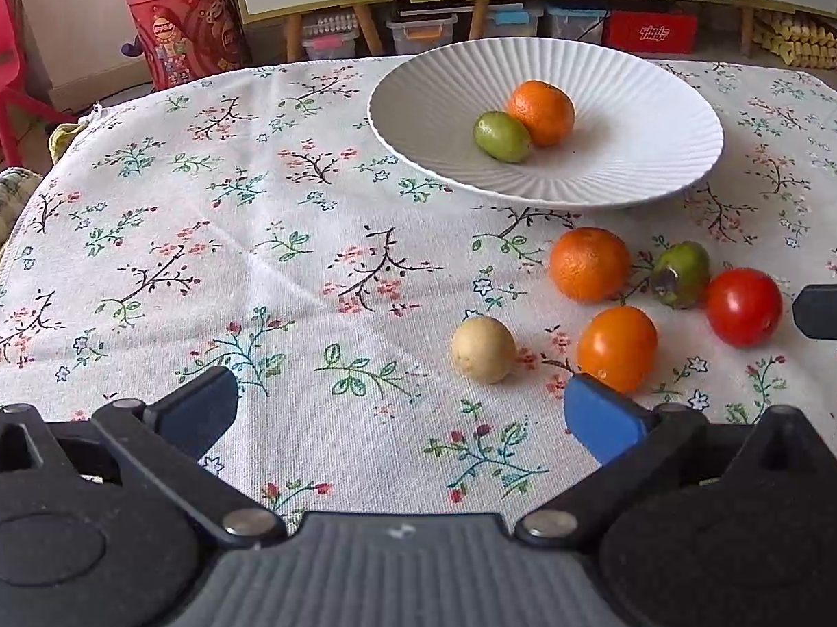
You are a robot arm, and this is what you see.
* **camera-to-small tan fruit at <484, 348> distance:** 0.188 m
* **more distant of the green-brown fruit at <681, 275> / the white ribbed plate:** the white ribbed plate
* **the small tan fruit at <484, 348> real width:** 0.025 m
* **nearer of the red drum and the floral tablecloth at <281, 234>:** the floral tablecloth
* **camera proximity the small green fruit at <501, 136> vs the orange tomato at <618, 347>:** the orange tomato
